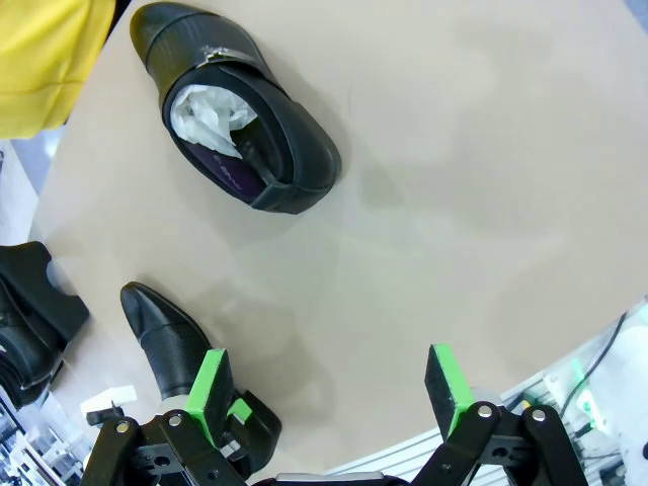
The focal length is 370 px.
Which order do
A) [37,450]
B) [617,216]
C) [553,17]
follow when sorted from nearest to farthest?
[553,17] → [617,216] → [37,450]

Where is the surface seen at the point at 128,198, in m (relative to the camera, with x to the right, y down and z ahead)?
(-0.234, -0.060, 0.390)

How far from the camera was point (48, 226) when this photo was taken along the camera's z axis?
0.464 meters

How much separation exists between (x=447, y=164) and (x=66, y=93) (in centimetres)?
62.2

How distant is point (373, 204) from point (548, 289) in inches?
6.96

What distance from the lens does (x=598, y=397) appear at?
37.7 centimetres

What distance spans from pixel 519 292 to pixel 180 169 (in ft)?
1.151

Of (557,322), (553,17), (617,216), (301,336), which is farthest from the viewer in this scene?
(301,336)

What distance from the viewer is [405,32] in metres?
0.254

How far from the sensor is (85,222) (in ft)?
1.408

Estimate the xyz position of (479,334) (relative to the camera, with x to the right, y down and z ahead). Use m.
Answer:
(0.145, 0.080, 0.320)

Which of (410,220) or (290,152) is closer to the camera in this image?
(290,152)

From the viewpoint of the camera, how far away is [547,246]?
0.275m

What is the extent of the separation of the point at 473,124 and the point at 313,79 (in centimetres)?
13.7

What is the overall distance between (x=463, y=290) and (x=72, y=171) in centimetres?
49.7

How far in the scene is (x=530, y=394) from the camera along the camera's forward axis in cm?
45.8

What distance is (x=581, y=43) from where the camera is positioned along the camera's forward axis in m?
0.210

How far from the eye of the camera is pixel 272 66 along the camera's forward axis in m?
0.294

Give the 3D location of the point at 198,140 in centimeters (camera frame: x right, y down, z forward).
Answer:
(-9.2, -8.0, 25.0)

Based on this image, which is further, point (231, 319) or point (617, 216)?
point (231, 319)

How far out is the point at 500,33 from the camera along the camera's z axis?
0.231m

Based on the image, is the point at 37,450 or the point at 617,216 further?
the point at 37,450

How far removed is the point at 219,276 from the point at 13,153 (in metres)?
2.530
